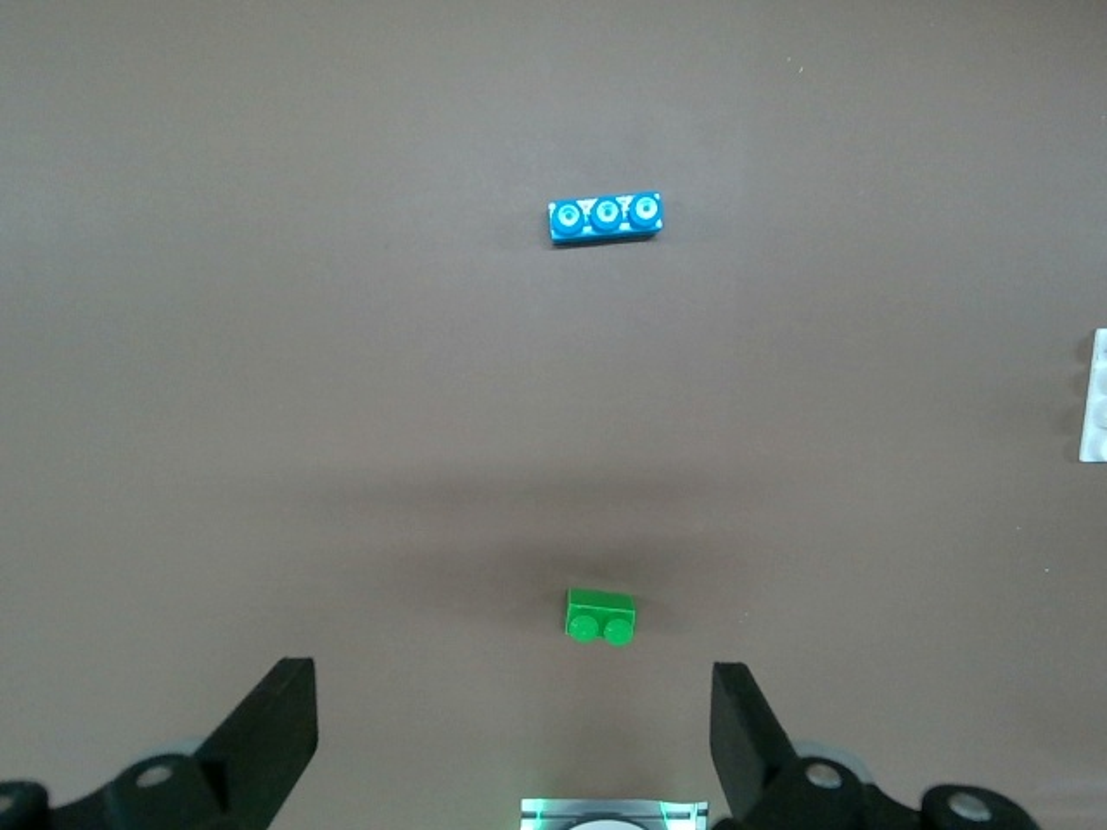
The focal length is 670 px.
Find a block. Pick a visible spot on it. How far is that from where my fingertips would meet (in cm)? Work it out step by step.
Where the fingertips would meet: pixel (516, 675), depth ≈ 16.4 cm
Block: pixel (597, 612), depth ≈ 62.0 cm
Ahead = object depth - fingertip depth = 62.0 - 16.4 = 45.6 cm
Right of the fingertips ≈ 4.6 cm
Down from the fingertips ≈ 11.4 cm
Distance = sqrt(ahead^2 + right^2 + down^2) = sqrt(45.6^2 + 4.6^2 + 11.4^2) = 47.2 cm
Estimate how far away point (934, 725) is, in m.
0.687
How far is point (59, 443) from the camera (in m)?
0.623
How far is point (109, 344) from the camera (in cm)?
60.8
